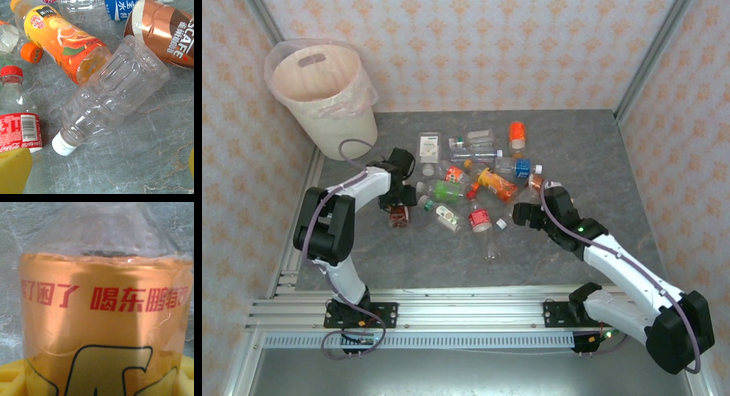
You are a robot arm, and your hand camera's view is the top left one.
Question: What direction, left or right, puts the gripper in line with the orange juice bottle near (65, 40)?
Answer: Left

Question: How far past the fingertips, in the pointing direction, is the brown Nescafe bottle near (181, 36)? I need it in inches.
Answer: 4.0 in

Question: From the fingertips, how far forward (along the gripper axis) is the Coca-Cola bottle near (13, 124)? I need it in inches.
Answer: 3.3 in

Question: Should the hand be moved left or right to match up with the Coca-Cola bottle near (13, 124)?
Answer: Left

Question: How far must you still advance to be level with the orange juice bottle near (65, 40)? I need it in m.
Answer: 0.133 m

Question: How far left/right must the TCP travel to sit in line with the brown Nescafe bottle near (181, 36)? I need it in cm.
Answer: 7.3 cm to the right

